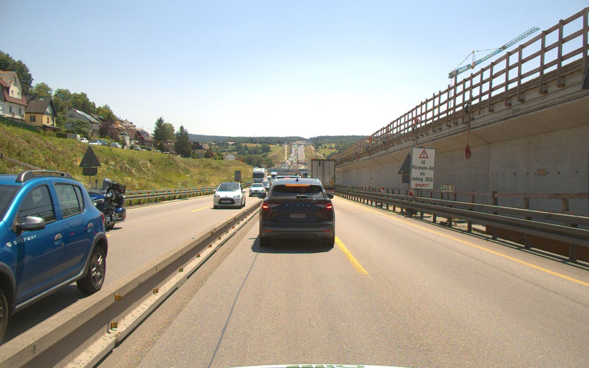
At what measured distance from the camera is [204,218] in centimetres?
2102

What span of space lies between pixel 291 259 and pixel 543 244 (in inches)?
288

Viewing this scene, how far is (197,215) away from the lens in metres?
22.8

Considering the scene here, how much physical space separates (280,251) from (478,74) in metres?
15.5

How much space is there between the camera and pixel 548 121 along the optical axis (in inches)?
683

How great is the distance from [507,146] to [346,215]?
7700mm

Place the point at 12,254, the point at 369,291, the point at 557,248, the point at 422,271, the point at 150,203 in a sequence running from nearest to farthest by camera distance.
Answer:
the point at 12,254, the point at 369,291, the point at 422,271, the point at 557,248, the point at 150,203

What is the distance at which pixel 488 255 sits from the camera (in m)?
10.6

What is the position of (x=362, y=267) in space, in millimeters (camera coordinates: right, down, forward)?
(1148, 1488, 8960)

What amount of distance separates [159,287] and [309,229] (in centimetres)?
501

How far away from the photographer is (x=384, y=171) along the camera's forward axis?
166 feet

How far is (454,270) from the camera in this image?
8.73 metres

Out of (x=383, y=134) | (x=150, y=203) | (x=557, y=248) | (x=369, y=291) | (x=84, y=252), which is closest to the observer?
(x=84, y=252)

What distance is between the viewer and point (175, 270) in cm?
726

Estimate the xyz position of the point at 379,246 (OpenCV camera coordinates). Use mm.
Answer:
(1967, 1523, 12074)

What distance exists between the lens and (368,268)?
883cm

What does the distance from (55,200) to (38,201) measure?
588 millimetres

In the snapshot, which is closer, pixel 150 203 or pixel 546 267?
pixel 546 267

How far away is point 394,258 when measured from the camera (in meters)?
10.1

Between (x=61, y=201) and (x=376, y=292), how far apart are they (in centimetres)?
428

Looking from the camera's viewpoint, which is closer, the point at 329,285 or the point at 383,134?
the point at 329,285

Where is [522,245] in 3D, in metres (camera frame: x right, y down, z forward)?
(5.63, 1.55, 12.51)

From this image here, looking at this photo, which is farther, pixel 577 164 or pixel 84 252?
pixel 577 164
